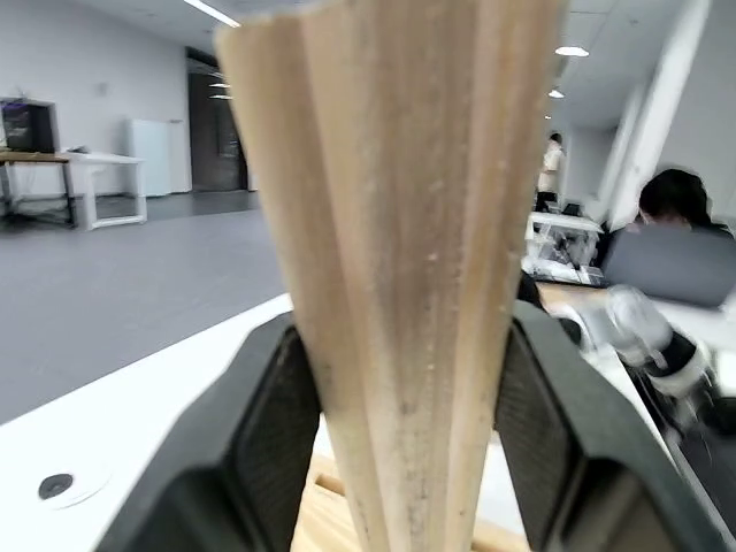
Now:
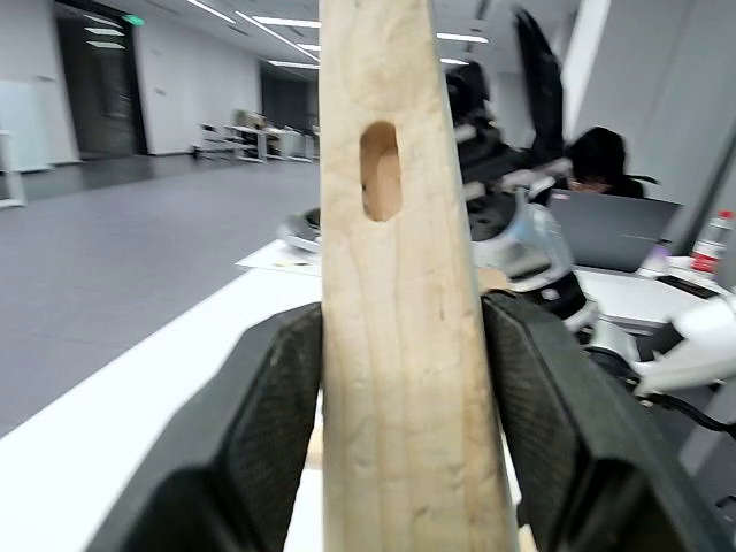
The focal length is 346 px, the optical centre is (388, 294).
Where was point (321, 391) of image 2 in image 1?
on the gripper
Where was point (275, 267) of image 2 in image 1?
hidden
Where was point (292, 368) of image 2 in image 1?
on the gripper
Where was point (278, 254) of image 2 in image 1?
hidden
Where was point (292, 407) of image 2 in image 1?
on the gripper
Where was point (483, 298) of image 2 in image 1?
on the gripper
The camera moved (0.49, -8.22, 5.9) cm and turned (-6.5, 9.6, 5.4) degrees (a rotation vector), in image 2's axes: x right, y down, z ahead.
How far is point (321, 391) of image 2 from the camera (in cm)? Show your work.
Same point in image 1: it moves with the camera, so can't triangulate
Depth by eye: about 8.3 cm
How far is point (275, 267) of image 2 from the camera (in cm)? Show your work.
Same point in image 1: hidden, so can't triangulate
Depth by eye: about 86.9 cm
